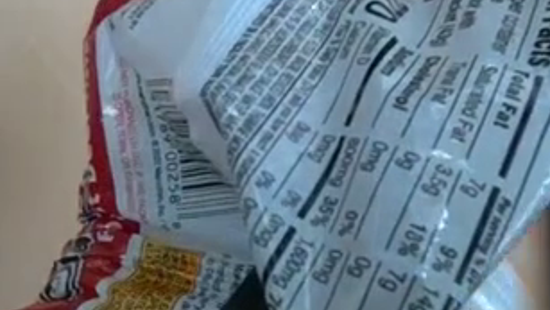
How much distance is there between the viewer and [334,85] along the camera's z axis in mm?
90

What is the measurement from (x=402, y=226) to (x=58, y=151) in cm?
19.4

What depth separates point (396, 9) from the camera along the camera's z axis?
9.5 cm

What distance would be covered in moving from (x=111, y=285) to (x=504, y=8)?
0.265ft

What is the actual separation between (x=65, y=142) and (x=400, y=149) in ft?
0.624

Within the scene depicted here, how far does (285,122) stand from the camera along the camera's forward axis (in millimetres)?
89

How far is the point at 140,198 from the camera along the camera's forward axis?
108mm

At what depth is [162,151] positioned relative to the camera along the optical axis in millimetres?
106

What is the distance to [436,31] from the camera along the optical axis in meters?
0.091

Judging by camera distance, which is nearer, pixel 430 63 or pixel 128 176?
pixel 430 63

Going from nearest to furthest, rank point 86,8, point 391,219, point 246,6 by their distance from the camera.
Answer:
point 391,219 < point 246,6 < point 86,8

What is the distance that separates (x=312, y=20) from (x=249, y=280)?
43 millimetres

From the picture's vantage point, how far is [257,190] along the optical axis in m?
0.085

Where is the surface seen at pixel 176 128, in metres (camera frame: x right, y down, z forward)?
(-0.018, -0.005, 0.104)

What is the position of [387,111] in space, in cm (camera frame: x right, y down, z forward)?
(1.6, -0.6, 8.5)

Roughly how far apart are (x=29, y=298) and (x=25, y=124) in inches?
2.84

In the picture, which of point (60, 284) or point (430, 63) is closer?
point (430, 63)

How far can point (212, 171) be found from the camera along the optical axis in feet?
0.335

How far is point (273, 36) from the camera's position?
0.316 feet

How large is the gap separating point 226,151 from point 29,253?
17.6 cm

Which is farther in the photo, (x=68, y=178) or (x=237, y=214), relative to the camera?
(x=68, y=178)

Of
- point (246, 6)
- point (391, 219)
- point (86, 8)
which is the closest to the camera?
point (391, 219)

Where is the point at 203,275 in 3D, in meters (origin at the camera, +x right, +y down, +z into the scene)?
(-0.013, 0.021, 0.101)
